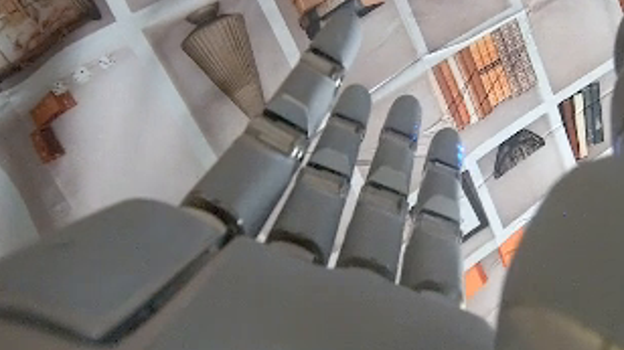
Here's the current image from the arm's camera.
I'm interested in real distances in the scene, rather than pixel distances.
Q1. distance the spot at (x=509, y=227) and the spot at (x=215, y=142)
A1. approx 0.467 m

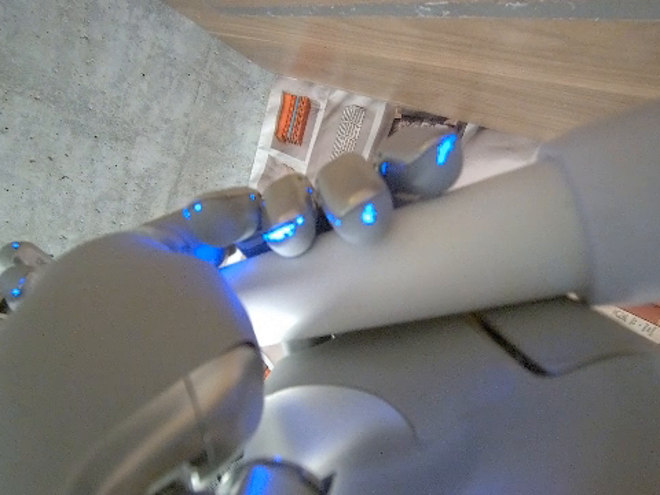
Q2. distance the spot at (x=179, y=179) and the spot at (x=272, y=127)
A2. approx 0.289 m

